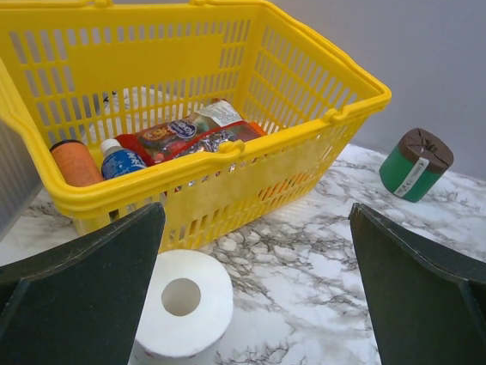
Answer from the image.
Keeping the green roll seen at 419,160 where it is, which way must the yellow basket seen at 64,52 be moved to reach it, right or left? -> right
which direction does the small bottle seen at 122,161 need to be dragged to reach the green roll seen at 419,160, right or left? -> right
For the white paper towel roll seen at 188,306 to reach the location of the green roll seen at 419,160, what distances along the camera's left/right, up/down and forward/back are needed? Use mm. -> 370 right; 159 up; 300 forward
Is the green roll seen at 419,160 over 200mm wide? (Y/N) -> N
